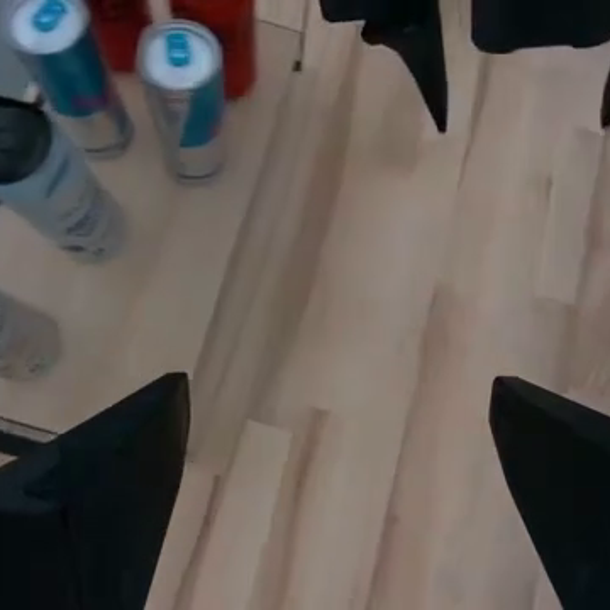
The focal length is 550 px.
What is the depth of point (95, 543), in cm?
6.3
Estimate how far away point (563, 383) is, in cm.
50.3
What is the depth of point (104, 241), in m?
0.417
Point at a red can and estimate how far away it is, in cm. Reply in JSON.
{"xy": [126, 26], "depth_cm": 43.4}
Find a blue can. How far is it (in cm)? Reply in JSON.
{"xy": [48, 24], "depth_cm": 34.4}
